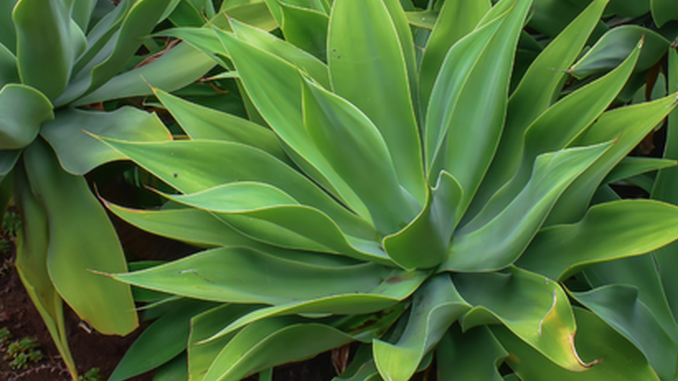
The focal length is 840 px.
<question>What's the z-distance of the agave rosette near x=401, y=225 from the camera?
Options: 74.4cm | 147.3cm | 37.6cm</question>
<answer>147.3cm</answer>
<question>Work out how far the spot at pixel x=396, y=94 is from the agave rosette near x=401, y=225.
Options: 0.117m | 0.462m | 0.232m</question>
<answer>0.232m</answer>
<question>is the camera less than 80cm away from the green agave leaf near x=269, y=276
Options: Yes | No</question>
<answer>No</answer>
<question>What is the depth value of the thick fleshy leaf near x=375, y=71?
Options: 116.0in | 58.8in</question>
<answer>58.8in</answer>
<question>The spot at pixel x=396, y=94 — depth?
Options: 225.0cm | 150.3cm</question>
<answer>150.3cm</answer>
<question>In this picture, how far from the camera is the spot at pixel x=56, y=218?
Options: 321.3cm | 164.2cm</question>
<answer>164.2cm</answer>
